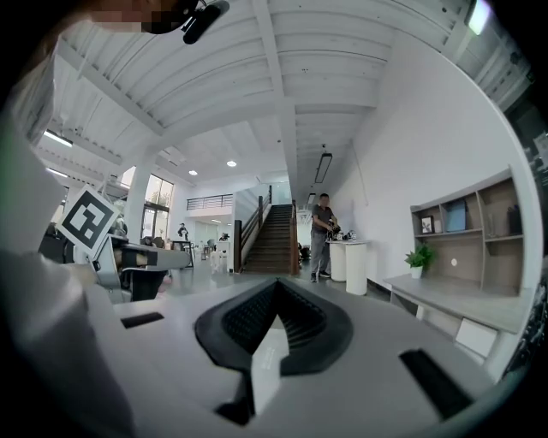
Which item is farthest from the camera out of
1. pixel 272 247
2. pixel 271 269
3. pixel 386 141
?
pixel 272 247

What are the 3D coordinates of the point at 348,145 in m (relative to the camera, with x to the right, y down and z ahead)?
(1.392, -1.373, 2.196)

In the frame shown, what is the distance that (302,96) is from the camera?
1.183m

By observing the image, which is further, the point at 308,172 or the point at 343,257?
the point at 308,172

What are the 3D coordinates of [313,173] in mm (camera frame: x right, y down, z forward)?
(974, -1132, 3333)

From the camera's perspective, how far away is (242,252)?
10.449 feet

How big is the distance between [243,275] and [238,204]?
178.6 cm

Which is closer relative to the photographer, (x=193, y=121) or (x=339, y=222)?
(x=193, y=121)

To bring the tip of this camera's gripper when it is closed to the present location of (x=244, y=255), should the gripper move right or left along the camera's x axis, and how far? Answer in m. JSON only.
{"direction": "left", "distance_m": 0.874}

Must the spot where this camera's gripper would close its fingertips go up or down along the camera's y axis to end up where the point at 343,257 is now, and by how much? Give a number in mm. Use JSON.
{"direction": "down", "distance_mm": 683}

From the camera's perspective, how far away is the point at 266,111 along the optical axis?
1.360m

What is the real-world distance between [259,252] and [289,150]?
273.8 cm

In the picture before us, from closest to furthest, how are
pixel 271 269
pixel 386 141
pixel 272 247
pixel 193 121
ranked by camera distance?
pixel 386 141
pixel 193 121
pixel 271 269
pixel 272 247

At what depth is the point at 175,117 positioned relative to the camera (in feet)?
4.621

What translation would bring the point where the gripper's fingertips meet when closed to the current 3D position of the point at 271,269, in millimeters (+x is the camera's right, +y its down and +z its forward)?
(-135, 1263, 2830)

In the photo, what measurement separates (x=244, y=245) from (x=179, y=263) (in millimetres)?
3387

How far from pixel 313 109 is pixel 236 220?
2.765 metres

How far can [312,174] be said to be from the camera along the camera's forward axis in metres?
3.384

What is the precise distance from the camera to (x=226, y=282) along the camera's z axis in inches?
86.95

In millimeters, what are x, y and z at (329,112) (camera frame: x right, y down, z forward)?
(758, -1515, 1533)

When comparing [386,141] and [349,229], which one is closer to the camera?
[386,141]

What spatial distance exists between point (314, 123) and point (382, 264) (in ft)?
7.603

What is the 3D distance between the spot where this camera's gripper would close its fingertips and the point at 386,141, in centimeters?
189.8

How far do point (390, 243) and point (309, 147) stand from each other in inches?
84.21

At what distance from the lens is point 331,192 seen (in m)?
3.872

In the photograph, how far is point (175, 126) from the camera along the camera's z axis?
57.84 inches

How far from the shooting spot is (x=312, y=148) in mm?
2363
